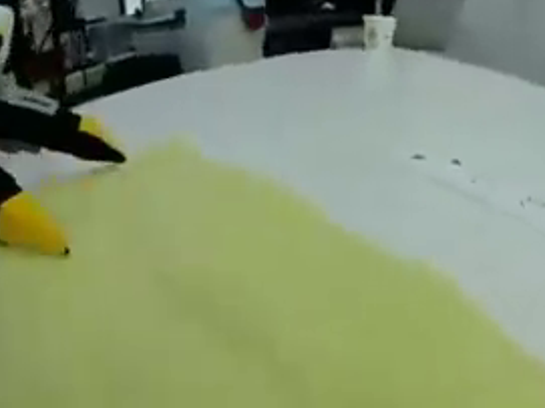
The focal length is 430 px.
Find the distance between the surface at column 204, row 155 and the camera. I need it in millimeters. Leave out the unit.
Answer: 342
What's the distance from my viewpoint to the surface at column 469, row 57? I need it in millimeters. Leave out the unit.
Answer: 2121
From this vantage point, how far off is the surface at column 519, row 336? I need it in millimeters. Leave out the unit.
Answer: 162
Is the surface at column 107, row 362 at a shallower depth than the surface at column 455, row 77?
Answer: Yes.
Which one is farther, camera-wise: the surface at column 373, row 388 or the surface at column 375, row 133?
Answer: surface at column 375, row 133
